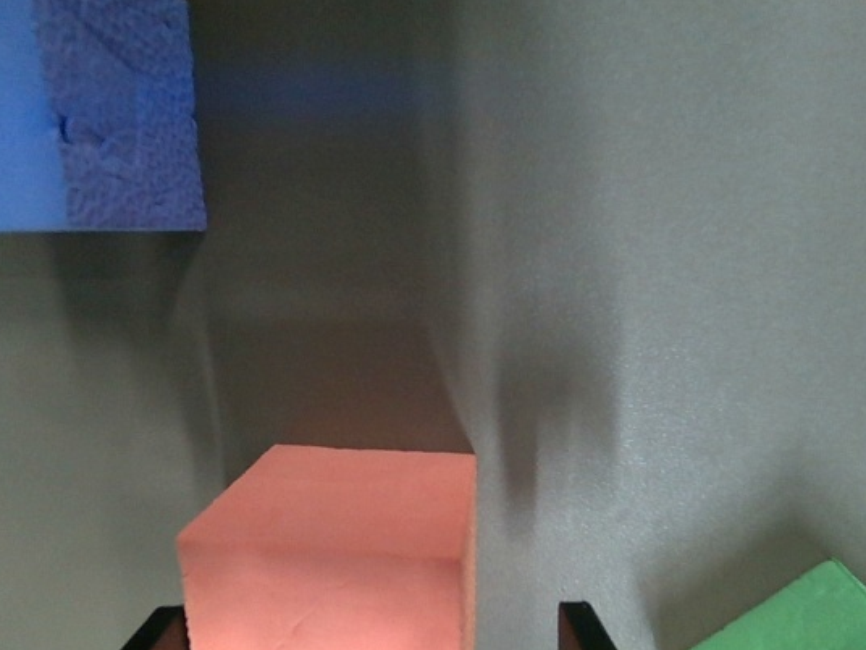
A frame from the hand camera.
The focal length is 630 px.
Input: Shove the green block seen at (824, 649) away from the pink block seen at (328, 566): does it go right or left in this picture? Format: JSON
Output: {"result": "right"}
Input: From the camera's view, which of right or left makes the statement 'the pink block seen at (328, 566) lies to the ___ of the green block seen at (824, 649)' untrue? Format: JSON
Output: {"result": "right"}
